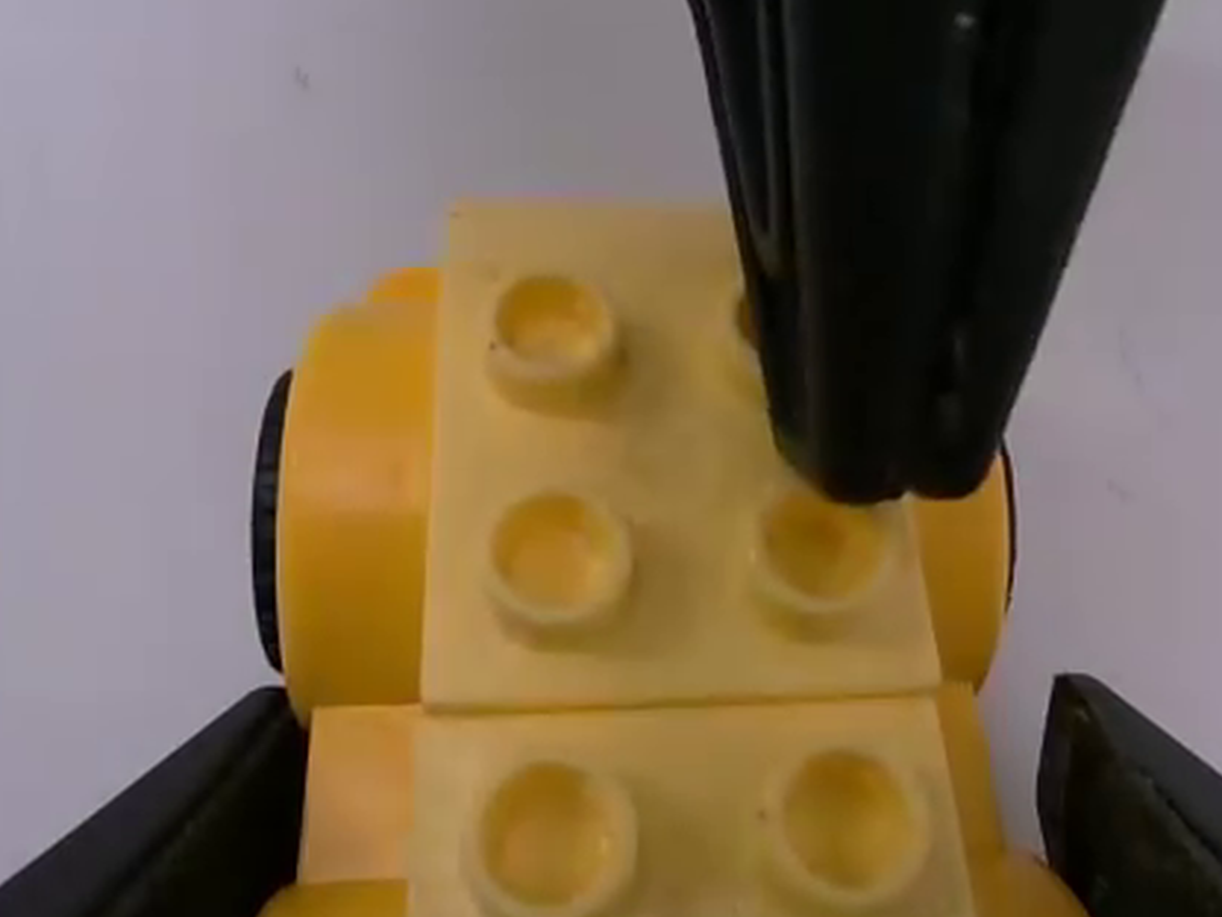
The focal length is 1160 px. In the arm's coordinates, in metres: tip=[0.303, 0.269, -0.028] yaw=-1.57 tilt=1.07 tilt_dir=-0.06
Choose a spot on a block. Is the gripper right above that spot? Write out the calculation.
Block: at (633, 551)
Where the gripper would land: (673, 750)
Gap right in the picture ≈ -0.006 m
Gap up in the picture ≈ 0.002 m
Picture right, in the arm's axes = (cos(yaw), sin(yaw)) = (cos(-1.57), sin(-1.57)) = (0.001, -1.000)
Picture up, in the arm's axes = (-sin(yaw), cos(yaw)) = (1.000, 0.001)
Move = gap right * picture right + gap up * picture up = -0.006 * (0.001, -1.000) + 0.002 * (1.000, 0.001) = (0.002, 0.006) m
New position = tip + move = (0.303, 0.269) + (0.002, 0.006) = (0.305, 0.275) m
Distance to move = sqrt(0.002^2 + 0.006^2) = 0.006 m
Lined up (within 0.02 m)? 0.006 < 0.02, so yes
